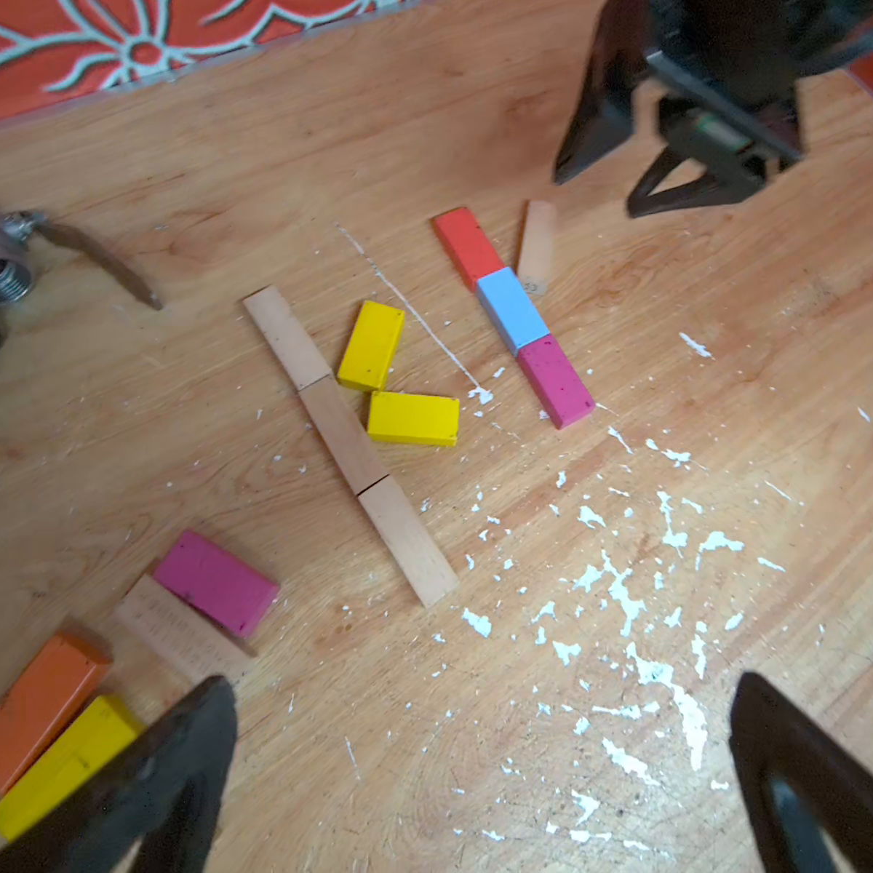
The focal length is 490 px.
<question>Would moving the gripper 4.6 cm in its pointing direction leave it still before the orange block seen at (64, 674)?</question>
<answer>Yep.</answer>
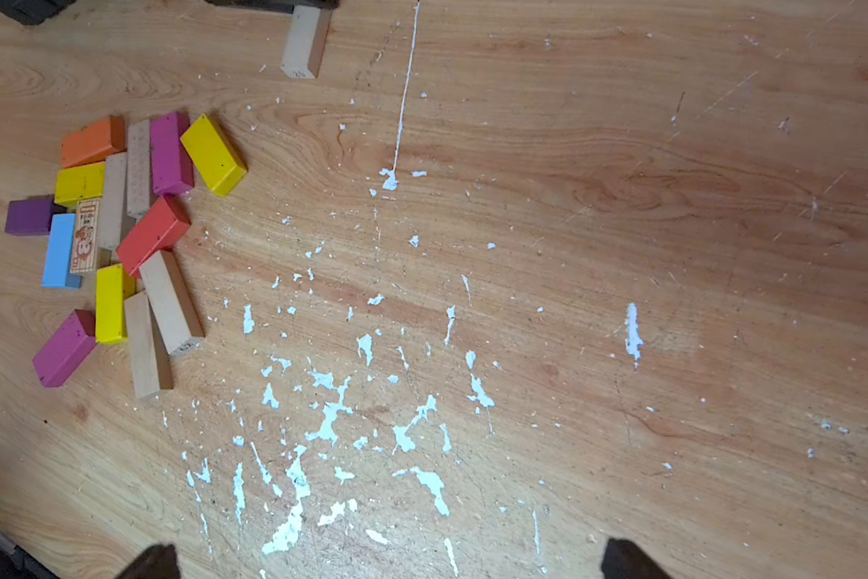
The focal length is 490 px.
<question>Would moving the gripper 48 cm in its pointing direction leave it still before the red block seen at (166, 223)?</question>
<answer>Nope.</answer>
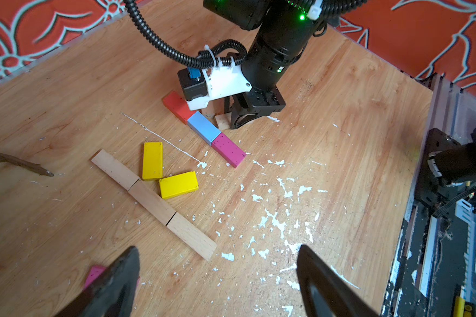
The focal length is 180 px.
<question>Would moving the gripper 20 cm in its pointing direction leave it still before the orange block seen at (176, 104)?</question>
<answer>Yep.</answer>
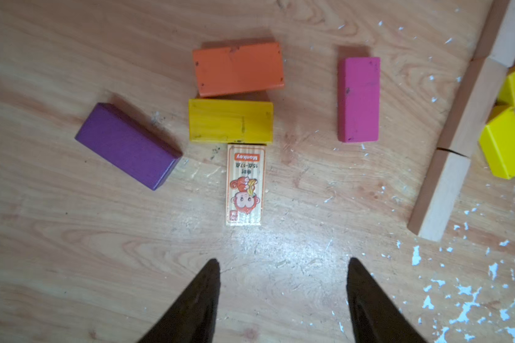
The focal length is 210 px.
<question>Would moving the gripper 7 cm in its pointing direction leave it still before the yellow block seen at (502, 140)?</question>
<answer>Yep.</answer>
